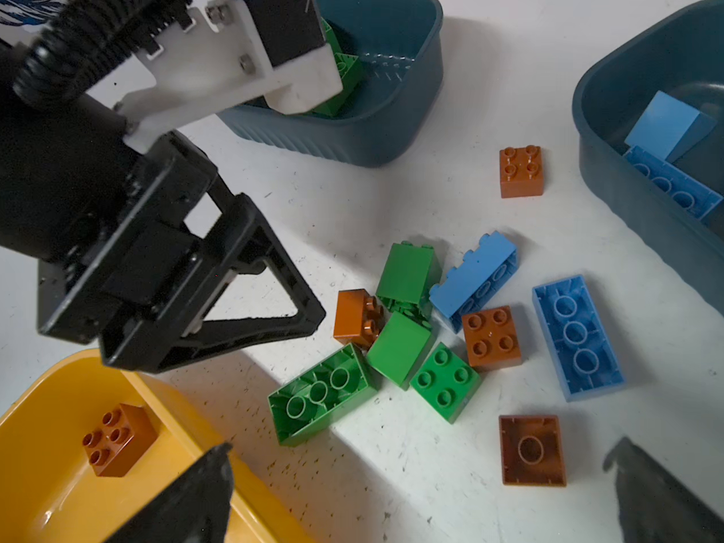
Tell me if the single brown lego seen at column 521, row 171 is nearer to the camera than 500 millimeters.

yes

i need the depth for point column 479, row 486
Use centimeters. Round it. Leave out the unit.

22

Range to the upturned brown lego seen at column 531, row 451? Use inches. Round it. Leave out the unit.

8

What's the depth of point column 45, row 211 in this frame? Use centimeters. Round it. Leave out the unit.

14

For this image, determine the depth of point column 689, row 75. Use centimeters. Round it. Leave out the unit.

25

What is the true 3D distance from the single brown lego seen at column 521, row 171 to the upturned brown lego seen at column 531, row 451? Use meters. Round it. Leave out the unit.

0.18

